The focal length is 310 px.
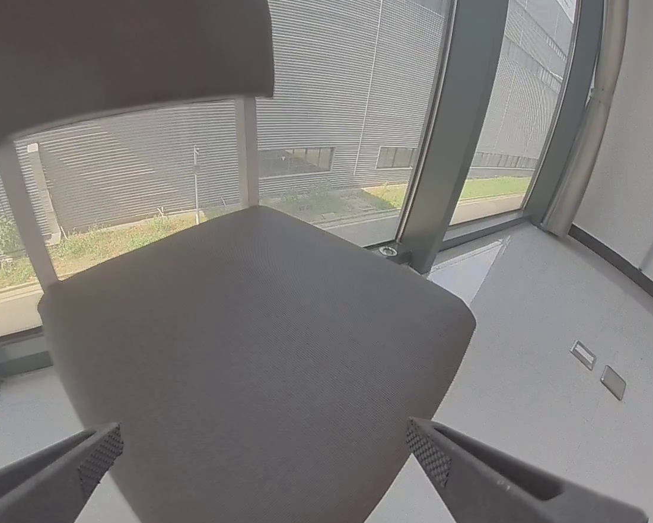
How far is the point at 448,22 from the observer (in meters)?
0.855

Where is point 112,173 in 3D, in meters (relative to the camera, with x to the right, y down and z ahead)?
(-0.418, -0.186, 0.506)

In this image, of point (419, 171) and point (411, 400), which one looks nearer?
point (411, 400)

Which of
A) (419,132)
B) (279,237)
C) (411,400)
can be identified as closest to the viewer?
(411,400)

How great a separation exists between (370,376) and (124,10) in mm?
417

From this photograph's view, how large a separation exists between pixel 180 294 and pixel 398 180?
0.983 metres

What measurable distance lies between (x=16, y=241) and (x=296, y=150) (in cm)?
71.7

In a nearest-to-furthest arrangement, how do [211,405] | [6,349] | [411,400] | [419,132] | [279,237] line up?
[211,405], [411,400], [279,237], [6,349], [419,132]

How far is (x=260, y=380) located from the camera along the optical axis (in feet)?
0.706

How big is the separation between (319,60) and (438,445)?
81.3 centimetres

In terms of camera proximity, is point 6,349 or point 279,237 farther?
point 6,349

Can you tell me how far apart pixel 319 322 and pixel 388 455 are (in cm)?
12.7

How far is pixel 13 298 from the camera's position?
48.4 cm

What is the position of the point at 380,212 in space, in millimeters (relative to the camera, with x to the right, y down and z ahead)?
(200, -177, 1138)

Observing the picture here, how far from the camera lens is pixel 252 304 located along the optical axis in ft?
0.925

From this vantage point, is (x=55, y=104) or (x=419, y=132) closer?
(x=55, y=104)

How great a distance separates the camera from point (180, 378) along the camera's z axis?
0.657 ft

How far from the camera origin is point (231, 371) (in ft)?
0.708

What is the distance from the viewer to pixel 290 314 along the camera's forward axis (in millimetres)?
280

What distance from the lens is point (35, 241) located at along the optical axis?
0.789 feet

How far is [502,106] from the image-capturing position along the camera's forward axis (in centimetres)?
129.1

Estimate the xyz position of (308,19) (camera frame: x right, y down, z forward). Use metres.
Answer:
(-0.014, -0.560, 0.609)

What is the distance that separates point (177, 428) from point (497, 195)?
1993 millimetres
